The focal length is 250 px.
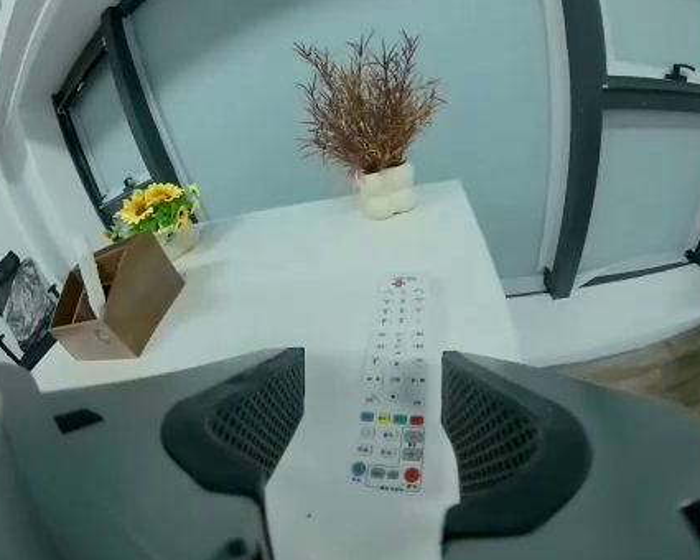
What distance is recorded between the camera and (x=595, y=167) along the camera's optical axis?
1.675ft

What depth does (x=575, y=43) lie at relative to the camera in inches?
12.72

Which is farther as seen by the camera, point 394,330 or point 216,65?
point 216,65

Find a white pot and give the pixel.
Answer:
[387, 193]

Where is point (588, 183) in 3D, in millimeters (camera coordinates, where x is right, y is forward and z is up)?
(761, 550, 272)

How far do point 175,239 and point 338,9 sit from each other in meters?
0.772

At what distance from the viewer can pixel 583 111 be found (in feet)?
1.390

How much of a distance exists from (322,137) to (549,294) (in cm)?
108.9

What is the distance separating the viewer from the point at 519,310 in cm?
90.0

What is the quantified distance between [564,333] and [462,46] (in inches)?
41.01

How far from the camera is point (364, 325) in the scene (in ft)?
0.765

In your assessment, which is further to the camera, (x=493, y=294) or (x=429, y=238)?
(x=429, y=238)

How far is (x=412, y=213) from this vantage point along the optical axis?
37.8 centimetres

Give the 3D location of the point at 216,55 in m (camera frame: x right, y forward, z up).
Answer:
(-0.507, 0.616, 0.771)

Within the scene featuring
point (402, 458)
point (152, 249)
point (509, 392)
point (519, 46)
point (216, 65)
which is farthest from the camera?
point (216, 65)

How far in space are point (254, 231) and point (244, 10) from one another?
2.538 feet

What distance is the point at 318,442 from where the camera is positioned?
0.161 metres

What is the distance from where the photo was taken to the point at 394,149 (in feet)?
1.044
